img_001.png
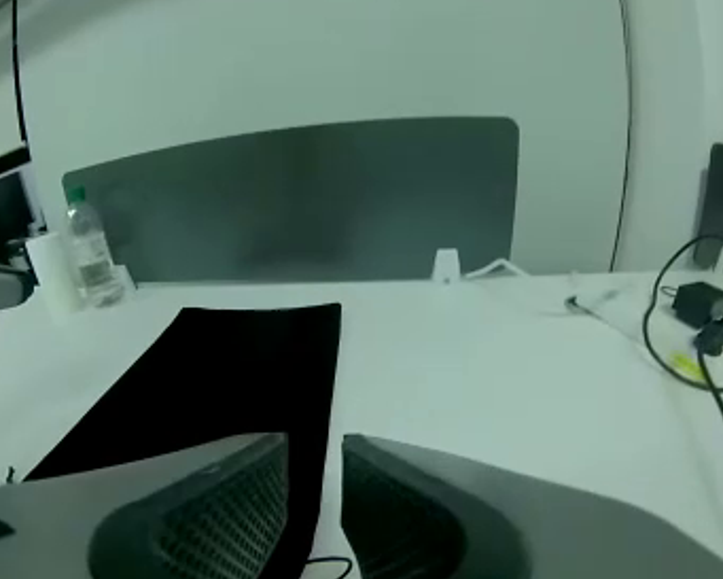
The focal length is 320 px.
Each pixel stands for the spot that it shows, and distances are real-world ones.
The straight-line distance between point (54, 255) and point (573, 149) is 109.5 cm.
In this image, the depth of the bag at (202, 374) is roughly 31.2 cm.
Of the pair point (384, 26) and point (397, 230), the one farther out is point (384, 26).
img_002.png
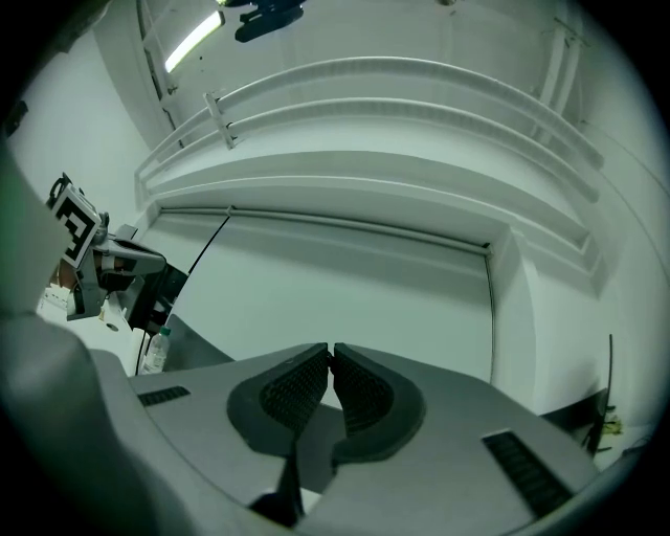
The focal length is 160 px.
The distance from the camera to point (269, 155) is 86.5 cm.
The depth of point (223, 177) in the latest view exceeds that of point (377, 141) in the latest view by 32.5 cm.
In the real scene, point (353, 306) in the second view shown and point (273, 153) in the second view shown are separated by 104.5 cm, point to point.
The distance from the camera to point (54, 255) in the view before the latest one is 41.7 cm.
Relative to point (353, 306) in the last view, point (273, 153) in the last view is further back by 22.9 cm.
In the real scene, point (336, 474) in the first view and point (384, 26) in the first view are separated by 77.4 cm, point to point.
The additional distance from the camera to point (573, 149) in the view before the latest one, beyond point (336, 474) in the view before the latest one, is 42.8 cm.
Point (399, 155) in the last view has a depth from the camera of 67.4 cm.
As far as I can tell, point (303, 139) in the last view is 90.6 cm from the camera.
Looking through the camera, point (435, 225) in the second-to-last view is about 47.5 cm away.
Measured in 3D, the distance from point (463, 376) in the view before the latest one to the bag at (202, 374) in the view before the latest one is 27.0 cm.
